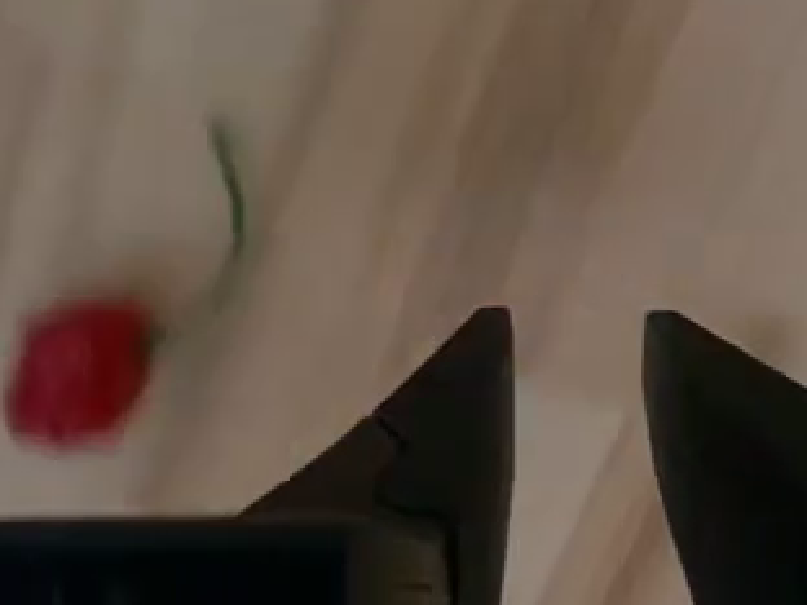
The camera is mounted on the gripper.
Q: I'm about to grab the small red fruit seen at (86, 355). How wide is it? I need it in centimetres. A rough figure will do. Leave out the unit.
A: 2
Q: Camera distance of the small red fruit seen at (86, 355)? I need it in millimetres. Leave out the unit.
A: 132
